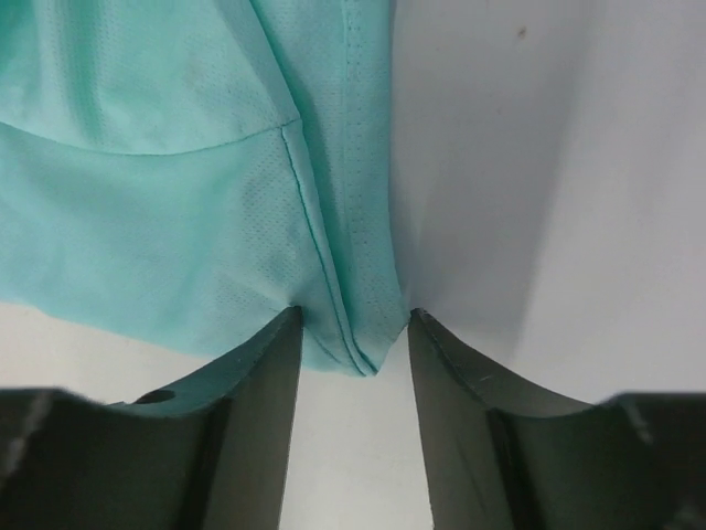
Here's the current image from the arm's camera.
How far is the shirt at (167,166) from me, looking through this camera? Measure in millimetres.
147 millimetres.

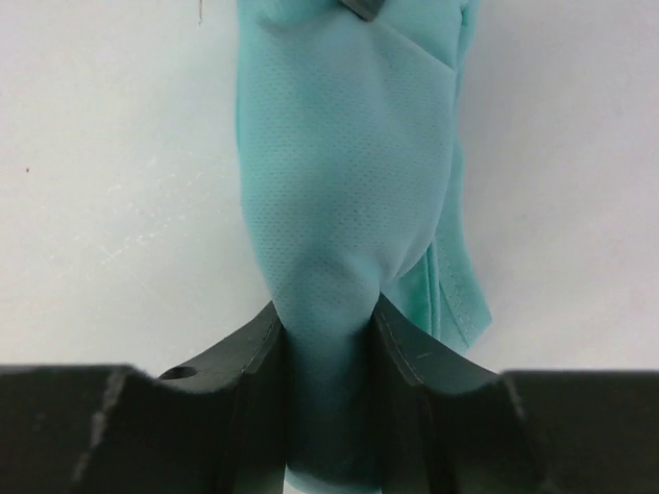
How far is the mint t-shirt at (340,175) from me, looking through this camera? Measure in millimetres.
111 millimetres.

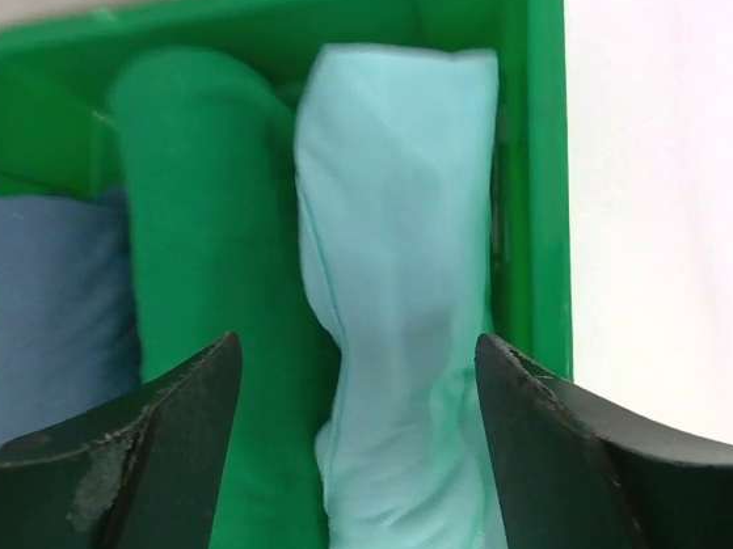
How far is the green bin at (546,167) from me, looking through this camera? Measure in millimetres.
174 millimetres.

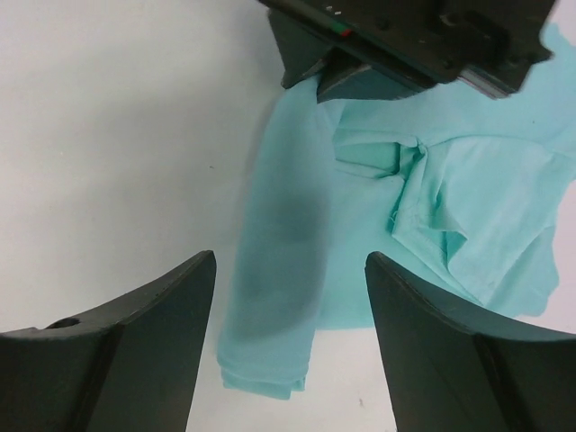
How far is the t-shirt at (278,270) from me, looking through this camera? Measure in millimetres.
168 millimetres.

